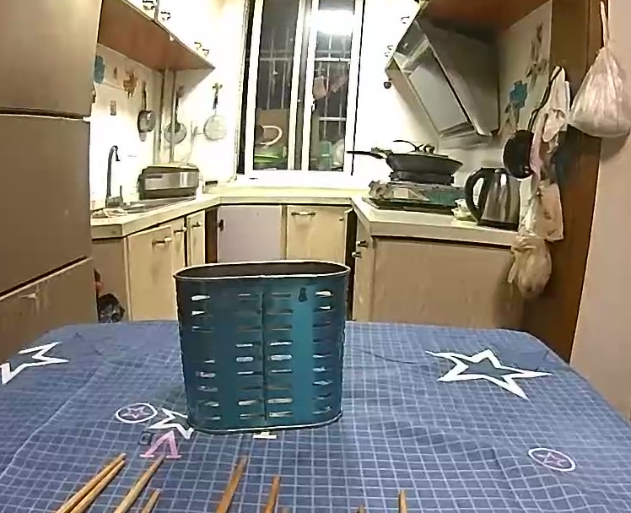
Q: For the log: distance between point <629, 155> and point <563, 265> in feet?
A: 1.3 feet.
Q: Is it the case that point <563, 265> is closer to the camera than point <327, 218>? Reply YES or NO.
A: YES.
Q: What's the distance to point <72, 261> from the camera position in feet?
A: 3.8 feet.
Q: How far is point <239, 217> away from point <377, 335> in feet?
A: 8.0 feet.
